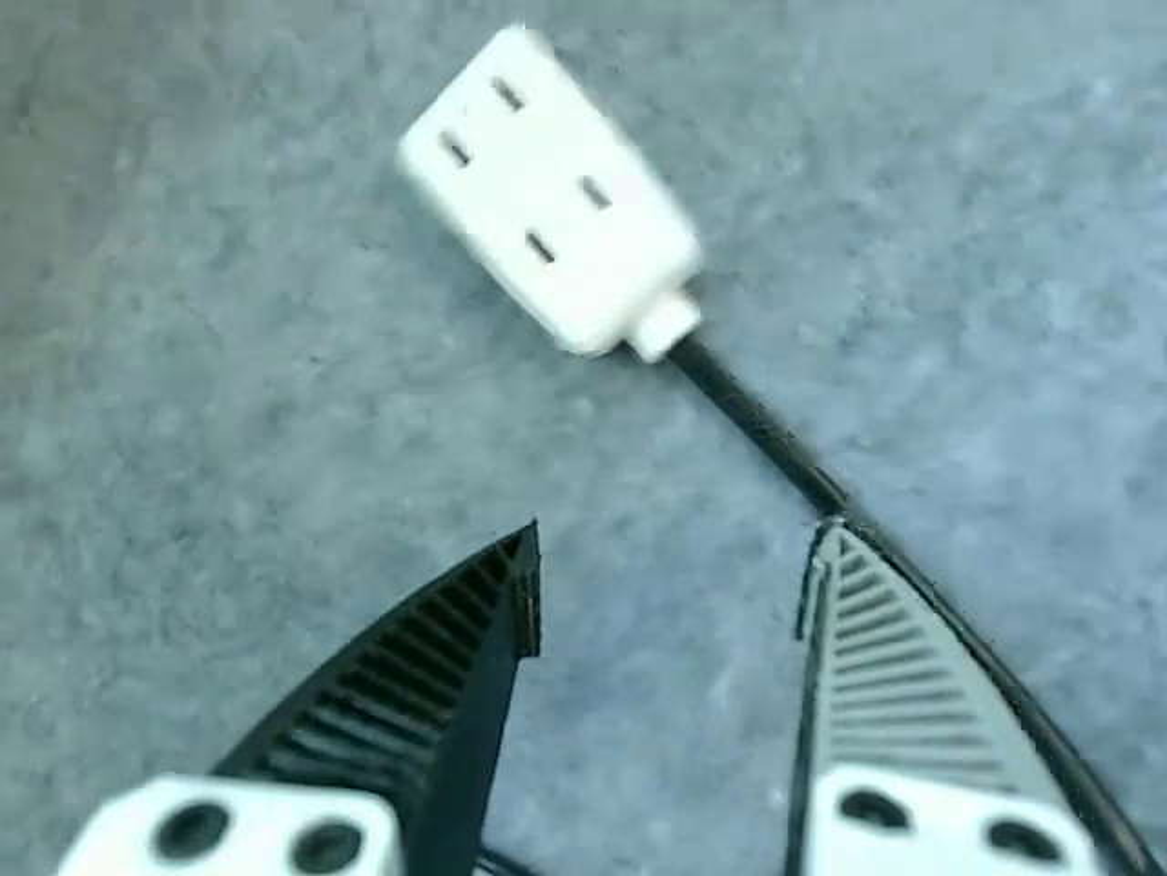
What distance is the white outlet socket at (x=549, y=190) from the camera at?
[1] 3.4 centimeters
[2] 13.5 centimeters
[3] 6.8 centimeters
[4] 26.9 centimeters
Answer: 2
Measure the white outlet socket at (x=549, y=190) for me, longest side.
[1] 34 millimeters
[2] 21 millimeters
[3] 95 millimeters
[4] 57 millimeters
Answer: 4
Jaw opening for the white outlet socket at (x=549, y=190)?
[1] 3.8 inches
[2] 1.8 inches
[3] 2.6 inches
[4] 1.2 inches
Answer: 4
